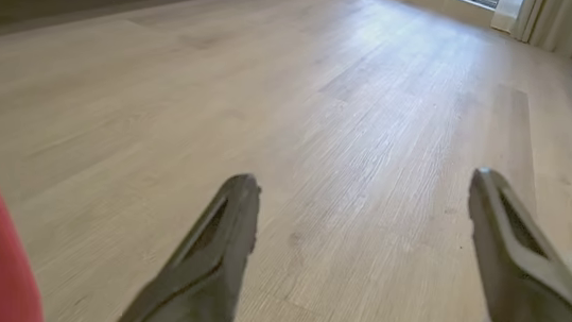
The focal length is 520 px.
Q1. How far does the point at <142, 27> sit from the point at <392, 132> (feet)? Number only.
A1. 3.1

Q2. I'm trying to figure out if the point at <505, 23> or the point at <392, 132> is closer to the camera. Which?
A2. point at <392, 132>

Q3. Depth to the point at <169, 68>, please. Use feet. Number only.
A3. 5.2

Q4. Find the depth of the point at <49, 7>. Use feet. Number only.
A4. 6.0

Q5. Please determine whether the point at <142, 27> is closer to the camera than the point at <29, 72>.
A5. no

